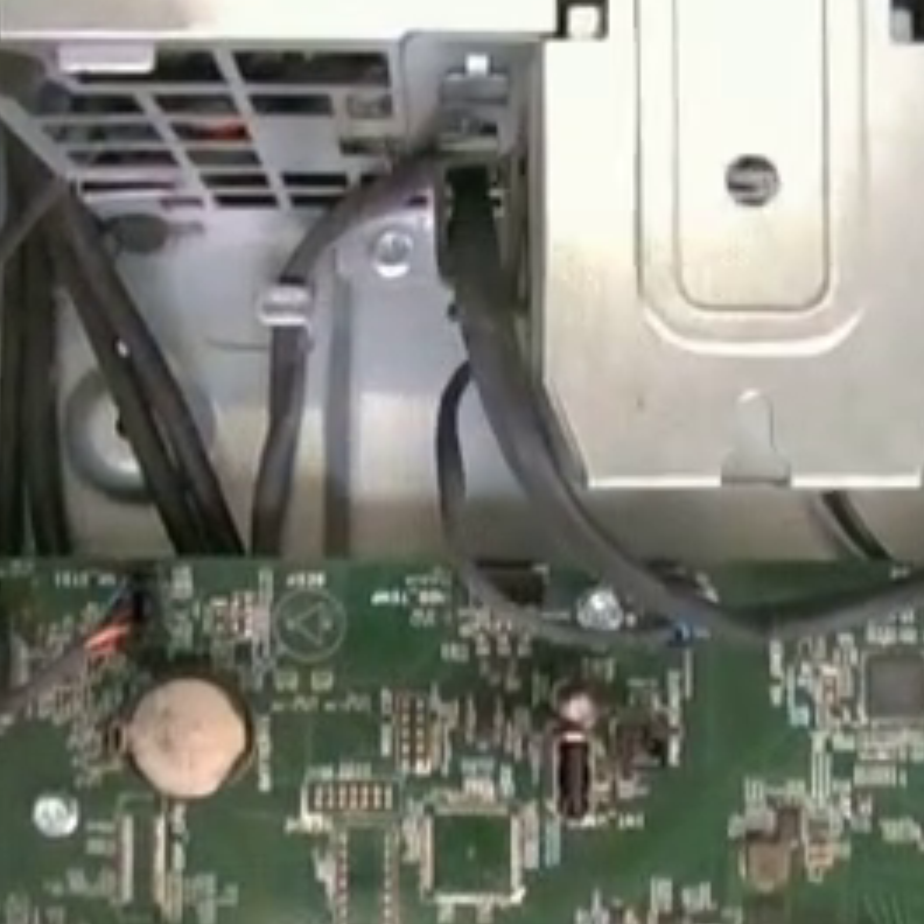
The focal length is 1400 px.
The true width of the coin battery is 2.1 cm.
